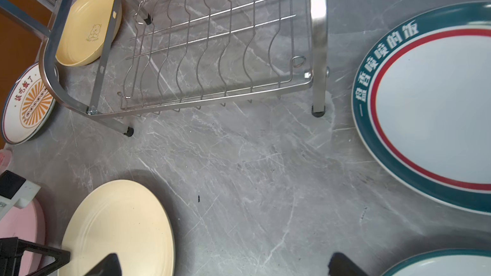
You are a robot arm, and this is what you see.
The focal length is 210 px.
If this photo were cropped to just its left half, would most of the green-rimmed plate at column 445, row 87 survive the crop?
No
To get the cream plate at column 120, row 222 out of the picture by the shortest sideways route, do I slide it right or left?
Left
